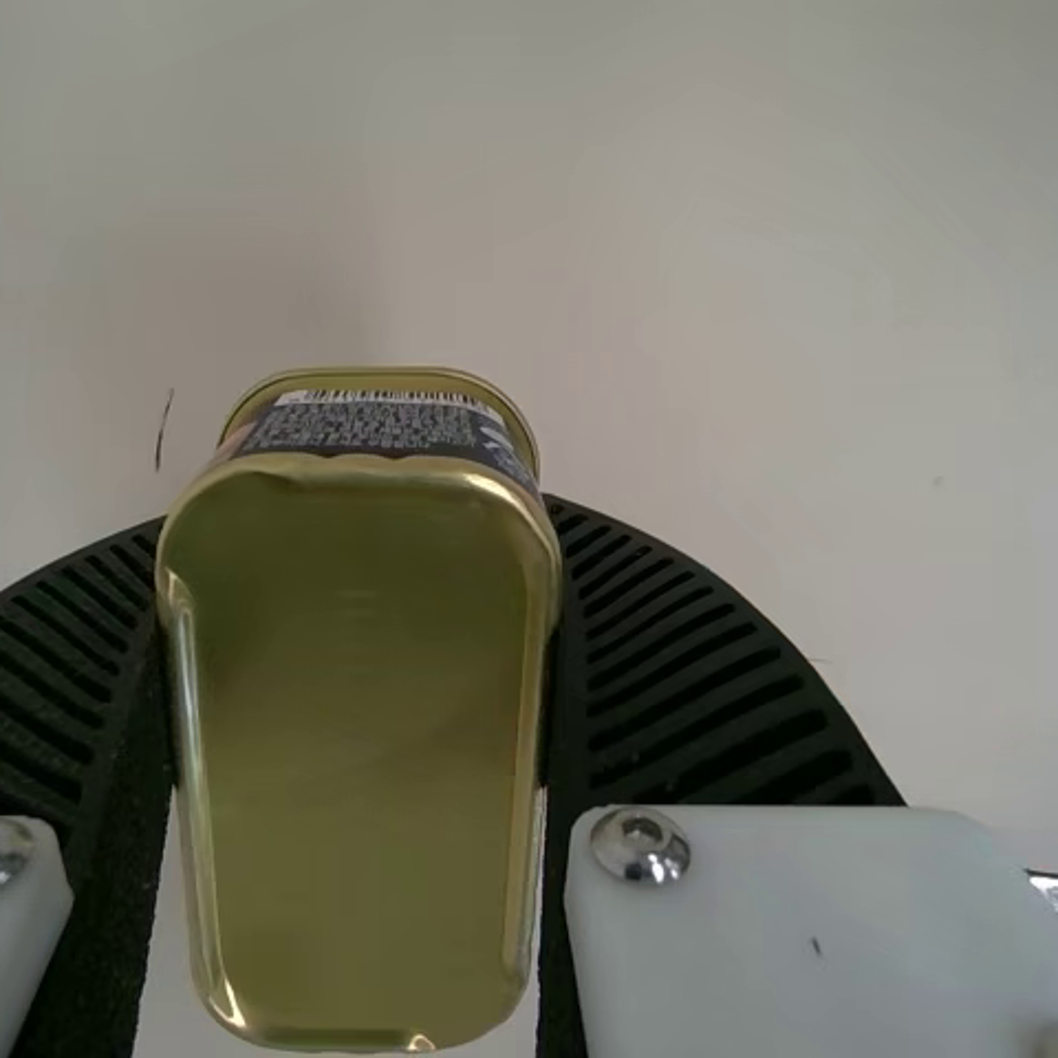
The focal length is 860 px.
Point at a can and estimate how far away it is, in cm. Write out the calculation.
Pixel: (362, 552)
Edges: (175, 709), (538, 709)
Size in pixels = 538 - 175 = 363 px
Physical size ≈ 4.5 cm
Depth = focal length × physical size / size in pixels = 860 × 4.5 / 363 = 10.7 cm
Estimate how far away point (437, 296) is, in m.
0.215
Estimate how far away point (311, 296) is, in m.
0.218
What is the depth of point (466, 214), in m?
0.210
